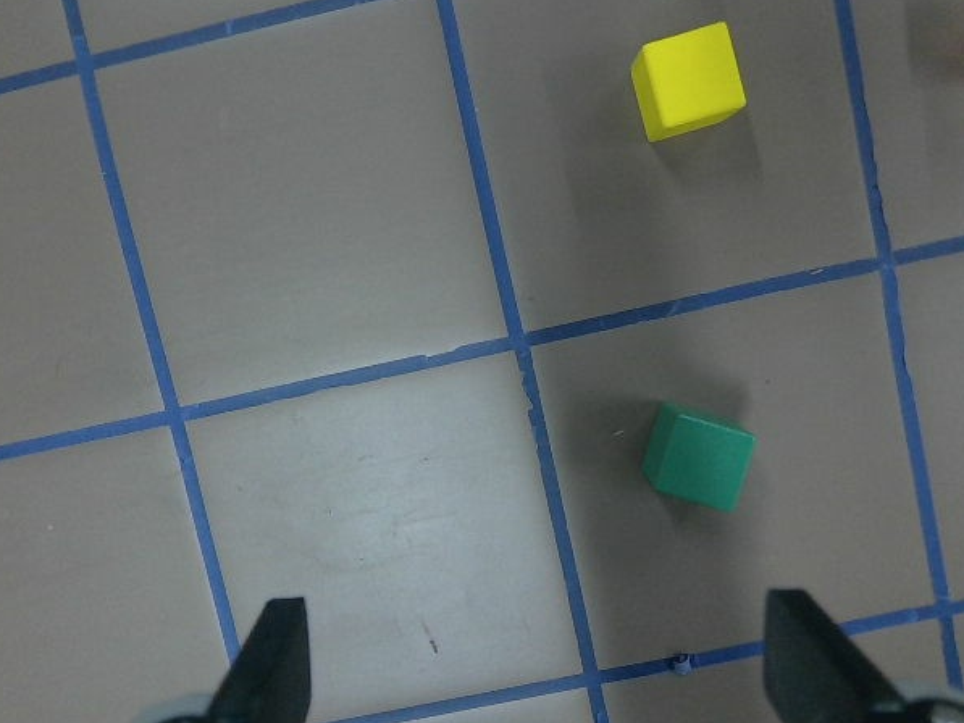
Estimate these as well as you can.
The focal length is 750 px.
Give the two-axis move, ignoring depth, that centers the gripper on the yellow cube at (685, 73).
[A] right: 0.109 metres, down: 0.182 metres
[B] right: 0.109 metres, up: 0.182 metres
[C] left: 0.109 metres, up: 0.182 metres
[D] left: 0.109 metres, down: 0.182 metres
[B]
How much approach distance remains between the fingertips and the yellow cube at (685, 73)?
[A] 0.429 metres
[B] 0.288 metres
[C] 0.638 metres
[B]
Robot, how far forward along the approach axis is the green cube at (699, 452) from your fingertips?
[A] 0.165 metres
[B] 0.290 metres
[B]
Does aligning the hand with the green cube at (699, 452) involve moving right?
[A] No
[B] Yes
[B]
